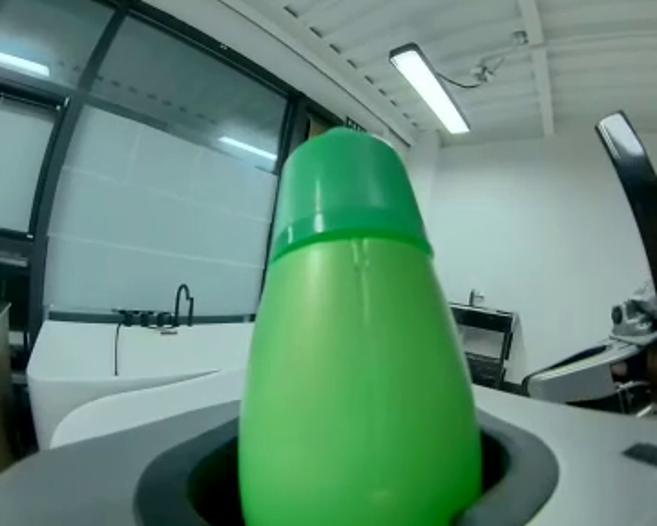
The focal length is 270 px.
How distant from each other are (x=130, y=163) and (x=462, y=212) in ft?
9.870

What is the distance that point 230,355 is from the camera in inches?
63.55

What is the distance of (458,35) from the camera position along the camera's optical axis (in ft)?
4.935

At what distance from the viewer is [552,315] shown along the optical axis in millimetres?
2133

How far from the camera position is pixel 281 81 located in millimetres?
2070

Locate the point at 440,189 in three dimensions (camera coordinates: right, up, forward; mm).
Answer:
(1300, 851, 2965)

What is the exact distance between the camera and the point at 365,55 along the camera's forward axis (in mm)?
1925

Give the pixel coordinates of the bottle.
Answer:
[358, 419]

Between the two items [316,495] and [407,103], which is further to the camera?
[407,103]

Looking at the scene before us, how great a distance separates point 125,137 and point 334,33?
1.682 m

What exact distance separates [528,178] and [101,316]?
12.142 feet

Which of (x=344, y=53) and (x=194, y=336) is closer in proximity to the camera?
(x=194, y=336)

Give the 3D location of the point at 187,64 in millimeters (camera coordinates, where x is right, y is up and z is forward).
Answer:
(-1014, 1369, 1546)

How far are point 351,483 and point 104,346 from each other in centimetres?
173.2

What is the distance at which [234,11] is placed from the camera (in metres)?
1.345

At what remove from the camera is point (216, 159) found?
1826mm

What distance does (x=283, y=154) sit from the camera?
2.220 meters

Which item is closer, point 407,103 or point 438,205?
point 407,103
